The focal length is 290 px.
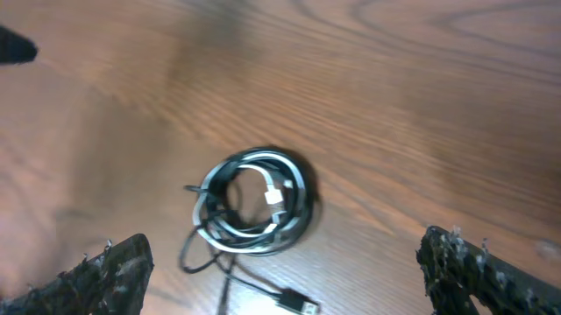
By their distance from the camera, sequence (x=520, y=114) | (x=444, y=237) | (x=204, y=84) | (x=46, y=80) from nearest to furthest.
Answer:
1. (x=444, y=237)
2. (x=520, y=114)
3. (x=204, y=84)
4. (x=46, y=80)

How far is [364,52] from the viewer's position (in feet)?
1.142

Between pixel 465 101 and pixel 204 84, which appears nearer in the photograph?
pixel 465 101

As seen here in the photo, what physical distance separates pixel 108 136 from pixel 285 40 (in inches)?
13.16

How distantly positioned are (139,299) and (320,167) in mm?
254

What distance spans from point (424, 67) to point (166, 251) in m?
0.383

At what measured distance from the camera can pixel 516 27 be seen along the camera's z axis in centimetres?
29.2

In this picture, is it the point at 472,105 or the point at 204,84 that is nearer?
the point at 472,105

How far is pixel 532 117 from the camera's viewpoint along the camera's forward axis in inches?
10.38

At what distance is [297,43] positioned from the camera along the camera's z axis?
39.0 centimetres

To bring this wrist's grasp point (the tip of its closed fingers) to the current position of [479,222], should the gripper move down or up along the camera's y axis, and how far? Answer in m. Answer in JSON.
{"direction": "down", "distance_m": 0.025}

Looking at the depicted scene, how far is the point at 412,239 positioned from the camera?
27.0 cm

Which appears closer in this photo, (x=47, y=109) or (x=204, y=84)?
(x=204, y=84)

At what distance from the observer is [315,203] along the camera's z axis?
314 millimetres

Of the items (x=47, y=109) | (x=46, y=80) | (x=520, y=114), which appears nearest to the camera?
(x=520, y=114)

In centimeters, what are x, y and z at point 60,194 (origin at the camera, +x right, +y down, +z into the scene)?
(-37.3, 6.6, 48.2)

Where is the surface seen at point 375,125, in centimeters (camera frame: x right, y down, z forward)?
(10.9, -3.4, 31.6)

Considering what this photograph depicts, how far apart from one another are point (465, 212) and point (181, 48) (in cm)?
46.1

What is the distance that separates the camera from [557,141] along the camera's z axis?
251 mm

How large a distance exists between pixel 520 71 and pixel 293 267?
303mm

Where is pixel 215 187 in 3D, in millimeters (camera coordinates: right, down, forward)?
(-76, 39, 347)

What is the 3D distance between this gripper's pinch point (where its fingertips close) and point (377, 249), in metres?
0.216

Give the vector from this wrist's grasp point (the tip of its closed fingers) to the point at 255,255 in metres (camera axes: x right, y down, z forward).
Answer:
(-0.023, 0.070, 0.205)

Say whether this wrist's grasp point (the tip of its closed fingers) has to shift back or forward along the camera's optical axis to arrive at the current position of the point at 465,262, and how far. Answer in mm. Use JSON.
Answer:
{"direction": "back", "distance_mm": 22}

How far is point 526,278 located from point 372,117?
0.274 meters

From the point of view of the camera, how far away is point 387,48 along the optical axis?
0.338m

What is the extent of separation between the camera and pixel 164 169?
0.410 meters
